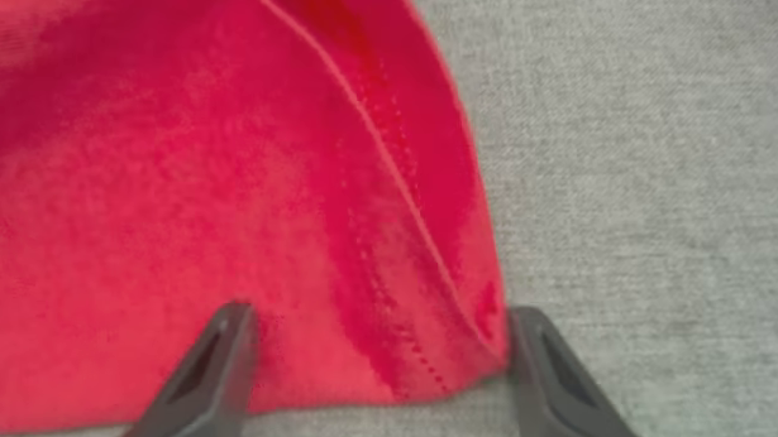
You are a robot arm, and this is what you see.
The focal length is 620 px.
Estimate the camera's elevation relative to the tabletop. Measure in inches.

3.9

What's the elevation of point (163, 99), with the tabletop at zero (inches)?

0.6

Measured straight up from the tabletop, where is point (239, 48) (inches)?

0.8

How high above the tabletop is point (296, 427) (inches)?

0.0

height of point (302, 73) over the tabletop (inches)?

0.7

